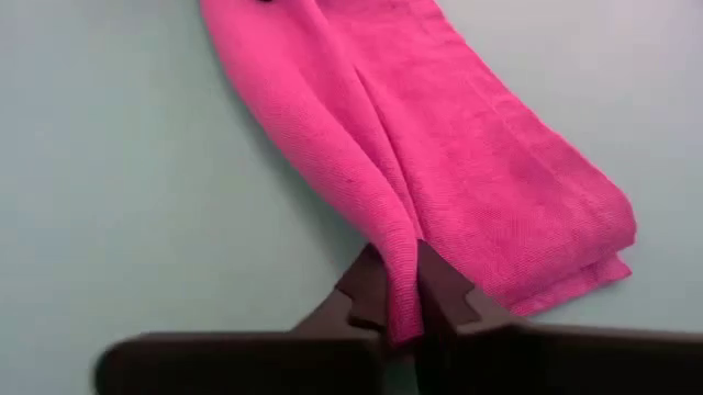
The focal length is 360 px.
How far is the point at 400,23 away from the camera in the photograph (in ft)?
0.528

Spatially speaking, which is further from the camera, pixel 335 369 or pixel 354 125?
pixel 354 125

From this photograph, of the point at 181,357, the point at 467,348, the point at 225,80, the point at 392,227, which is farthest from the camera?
the point at 225,80

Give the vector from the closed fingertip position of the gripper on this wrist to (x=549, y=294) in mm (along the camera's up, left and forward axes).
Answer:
(-14, -54, 9)

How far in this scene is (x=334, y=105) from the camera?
13.4 cm

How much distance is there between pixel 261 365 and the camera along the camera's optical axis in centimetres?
3.5

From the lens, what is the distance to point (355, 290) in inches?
2.90

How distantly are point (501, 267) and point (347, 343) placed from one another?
9.1 cm

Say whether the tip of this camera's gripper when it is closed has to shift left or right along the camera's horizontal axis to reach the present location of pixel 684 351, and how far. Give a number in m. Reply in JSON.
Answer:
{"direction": "right", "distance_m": 0.022}

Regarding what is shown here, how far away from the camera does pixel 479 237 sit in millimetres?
117

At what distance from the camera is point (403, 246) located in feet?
0.308

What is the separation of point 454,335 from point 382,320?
0.012 metres

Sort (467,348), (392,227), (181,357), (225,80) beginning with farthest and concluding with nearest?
(225,80), (392,227), (467,348), (181,357)

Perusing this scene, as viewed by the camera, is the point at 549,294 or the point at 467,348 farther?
the point at 549,294

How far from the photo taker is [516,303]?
0.379 ft

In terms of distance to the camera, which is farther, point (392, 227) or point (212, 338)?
point (392, 227)

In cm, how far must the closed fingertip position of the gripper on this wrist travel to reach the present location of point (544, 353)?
7.2

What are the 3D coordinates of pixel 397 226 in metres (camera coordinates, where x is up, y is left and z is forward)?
(-0.008, -0.011, 0.099)

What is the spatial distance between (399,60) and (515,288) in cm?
10.1

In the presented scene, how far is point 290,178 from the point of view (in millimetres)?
134

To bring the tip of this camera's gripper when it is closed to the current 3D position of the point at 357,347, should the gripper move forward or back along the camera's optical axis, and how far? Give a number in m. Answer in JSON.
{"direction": "back", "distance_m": 0.073}

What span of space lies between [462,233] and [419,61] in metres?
0.078

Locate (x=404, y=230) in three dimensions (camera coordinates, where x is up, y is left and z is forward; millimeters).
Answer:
(-9, -13, 98)

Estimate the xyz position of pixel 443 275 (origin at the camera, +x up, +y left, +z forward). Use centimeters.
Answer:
(-1.8, -2.0, 8.0)

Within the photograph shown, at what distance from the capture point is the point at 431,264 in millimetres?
87

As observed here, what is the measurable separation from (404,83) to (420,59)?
0.60 inches

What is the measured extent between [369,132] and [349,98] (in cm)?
1.7
